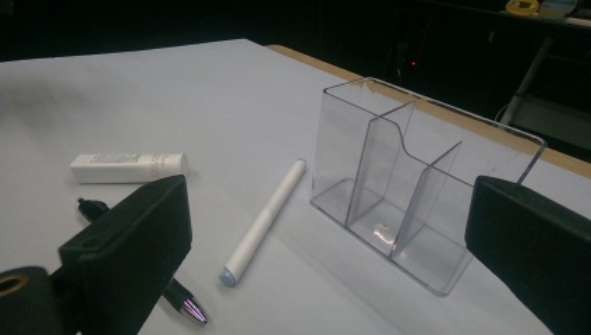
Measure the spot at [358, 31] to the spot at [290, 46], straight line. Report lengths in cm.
They're about 34.8 cm apart.
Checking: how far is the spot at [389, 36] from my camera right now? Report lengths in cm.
Somewhere near 155.8 cm.
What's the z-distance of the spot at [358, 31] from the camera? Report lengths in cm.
I'd say 150.3 cm.
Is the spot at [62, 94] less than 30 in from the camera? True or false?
True
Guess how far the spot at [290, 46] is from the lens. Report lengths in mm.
It's roughly 1526 mm from the lens.
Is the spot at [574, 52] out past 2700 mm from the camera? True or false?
False
